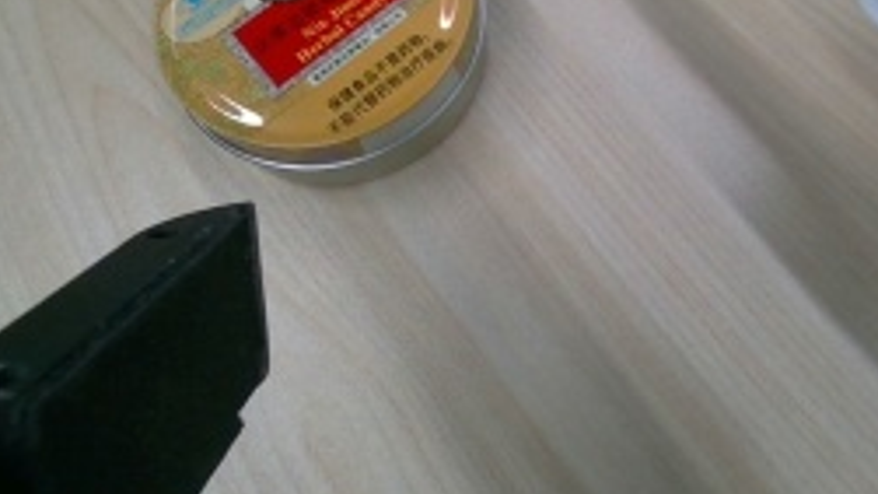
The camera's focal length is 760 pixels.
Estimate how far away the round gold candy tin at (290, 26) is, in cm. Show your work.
Physical span ~ 6.9 cm
Opposite edges: (159, 26), (480, 26)
Span in the image = 480 - 159 = 321 px
Distance = focal length * physical span / span in the image = 760 * 6.9 / 321 = 16.3 cm
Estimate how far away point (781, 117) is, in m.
0.17
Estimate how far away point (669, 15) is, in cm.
18.5
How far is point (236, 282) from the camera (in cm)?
8.1
